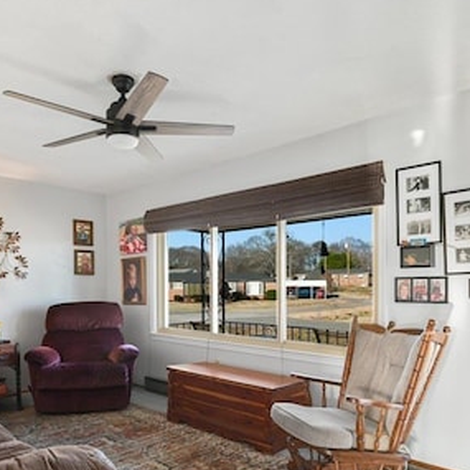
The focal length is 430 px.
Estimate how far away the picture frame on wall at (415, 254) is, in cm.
299.2
